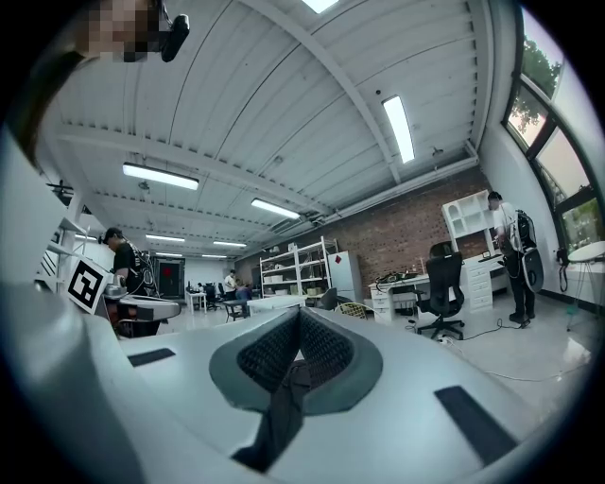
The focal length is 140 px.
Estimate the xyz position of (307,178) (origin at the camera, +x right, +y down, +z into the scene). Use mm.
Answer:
(119, -1204, 2648)

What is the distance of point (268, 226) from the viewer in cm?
465.9

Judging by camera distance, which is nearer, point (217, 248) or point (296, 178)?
point (296, 178)

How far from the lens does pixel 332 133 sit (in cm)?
172.2

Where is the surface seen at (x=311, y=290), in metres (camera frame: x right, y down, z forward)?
(0.251, 1.291, 3.500)

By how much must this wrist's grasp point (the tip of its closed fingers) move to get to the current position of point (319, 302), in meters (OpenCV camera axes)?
(0.522, 1.689, 3.686)

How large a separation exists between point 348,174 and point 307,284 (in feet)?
10.228

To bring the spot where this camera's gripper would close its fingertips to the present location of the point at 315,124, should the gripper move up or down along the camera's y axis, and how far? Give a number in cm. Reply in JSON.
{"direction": "up", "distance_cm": 156.5}

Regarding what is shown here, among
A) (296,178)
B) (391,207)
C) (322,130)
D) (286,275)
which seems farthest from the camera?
(286,275)

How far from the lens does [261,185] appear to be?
7.923 ft

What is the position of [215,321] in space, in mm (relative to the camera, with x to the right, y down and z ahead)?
(-2448, 2323, 3355)

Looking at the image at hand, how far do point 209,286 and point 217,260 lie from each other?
1.235 m

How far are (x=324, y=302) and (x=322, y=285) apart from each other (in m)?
0.976

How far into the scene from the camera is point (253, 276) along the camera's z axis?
17.588 feet

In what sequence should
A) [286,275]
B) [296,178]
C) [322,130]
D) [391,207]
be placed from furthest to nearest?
[286,275] > [391,207] > [296,178] > [322,130]

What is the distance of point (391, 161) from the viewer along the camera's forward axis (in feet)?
6.723

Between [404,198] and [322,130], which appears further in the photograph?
[404,198]

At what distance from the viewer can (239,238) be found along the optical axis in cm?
543.5

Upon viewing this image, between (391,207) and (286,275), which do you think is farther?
(286,275)

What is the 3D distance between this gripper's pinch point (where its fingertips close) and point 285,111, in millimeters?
2023

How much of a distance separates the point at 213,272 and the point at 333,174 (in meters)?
5.897

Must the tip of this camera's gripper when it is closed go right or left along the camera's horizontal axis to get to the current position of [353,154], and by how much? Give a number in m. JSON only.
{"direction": "right", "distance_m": 0.872}

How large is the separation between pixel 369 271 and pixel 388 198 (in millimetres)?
1802

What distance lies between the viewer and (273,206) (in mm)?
2790

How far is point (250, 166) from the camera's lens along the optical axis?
2.174 metres

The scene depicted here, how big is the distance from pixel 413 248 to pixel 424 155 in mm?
1918

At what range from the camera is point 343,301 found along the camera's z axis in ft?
7.850
